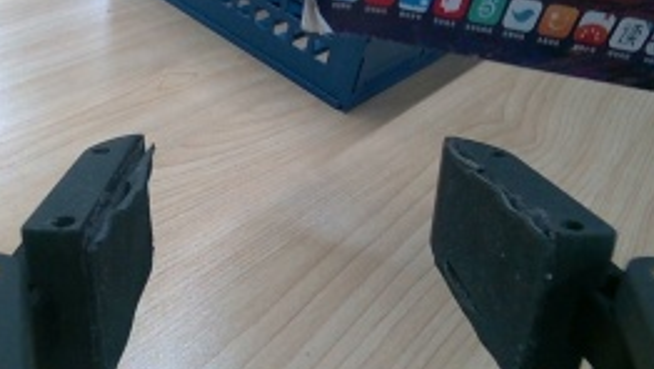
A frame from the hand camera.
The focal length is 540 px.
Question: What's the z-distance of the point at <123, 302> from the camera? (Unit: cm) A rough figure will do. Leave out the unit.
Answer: 8

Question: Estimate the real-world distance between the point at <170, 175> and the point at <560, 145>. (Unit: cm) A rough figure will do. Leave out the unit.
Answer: 26

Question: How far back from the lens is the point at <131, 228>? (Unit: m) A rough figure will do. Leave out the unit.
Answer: 0.09

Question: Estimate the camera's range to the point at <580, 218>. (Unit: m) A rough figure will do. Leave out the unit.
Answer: 0.08

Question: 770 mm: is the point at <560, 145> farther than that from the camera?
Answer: No

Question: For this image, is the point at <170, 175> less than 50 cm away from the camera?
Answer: Yes

